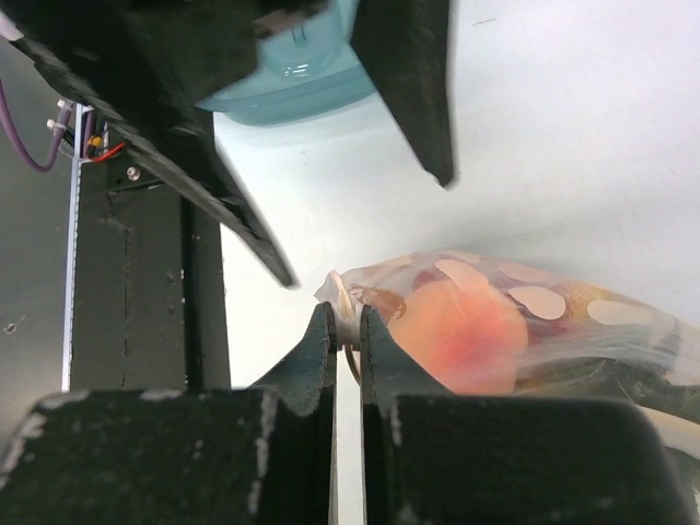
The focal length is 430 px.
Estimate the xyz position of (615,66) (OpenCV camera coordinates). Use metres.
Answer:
(0.260, -0.190, 0.422)

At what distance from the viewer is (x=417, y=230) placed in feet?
1.335

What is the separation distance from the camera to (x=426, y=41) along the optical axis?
0.143 m

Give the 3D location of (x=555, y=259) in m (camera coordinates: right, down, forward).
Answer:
(0.180, 0.001, 0.380)

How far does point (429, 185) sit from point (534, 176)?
0.098 m

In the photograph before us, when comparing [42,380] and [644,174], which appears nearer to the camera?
[644,174]

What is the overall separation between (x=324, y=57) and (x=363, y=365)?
45.4 cm

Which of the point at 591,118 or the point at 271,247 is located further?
the point at 591,118

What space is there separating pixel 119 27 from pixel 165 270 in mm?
370

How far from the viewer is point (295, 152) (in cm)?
45.2

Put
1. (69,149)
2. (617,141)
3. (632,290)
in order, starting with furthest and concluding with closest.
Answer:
1. (69,149)
2. (617,141)
3. (632,290)

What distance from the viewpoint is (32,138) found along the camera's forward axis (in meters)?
0.509

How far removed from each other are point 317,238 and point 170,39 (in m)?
0.294

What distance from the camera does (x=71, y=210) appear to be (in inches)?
18.52

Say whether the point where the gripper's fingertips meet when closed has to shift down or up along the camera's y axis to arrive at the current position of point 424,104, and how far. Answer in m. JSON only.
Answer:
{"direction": "up", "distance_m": 0.073}

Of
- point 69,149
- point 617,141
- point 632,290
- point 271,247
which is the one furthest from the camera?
point 69,149

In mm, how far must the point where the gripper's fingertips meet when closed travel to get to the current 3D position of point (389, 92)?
88

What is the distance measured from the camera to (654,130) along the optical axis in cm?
39.8

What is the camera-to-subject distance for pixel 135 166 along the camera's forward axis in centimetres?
47.1

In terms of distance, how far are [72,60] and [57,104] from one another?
533 millimetres

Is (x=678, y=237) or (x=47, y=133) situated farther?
(x=47, y=133)

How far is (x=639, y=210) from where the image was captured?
1.246ft

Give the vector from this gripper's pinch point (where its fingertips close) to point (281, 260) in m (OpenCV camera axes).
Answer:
(-0.024, -0.016, 0.005)

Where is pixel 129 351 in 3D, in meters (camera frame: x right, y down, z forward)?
(-0.217, 0.091, 0.415)

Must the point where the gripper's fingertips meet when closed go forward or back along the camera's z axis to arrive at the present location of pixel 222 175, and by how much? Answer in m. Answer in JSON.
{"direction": "back", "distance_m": 0.019}

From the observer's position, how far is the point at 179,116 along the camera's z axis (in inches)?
4.60

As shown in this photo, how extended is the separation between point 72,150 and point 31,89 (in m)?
0.119
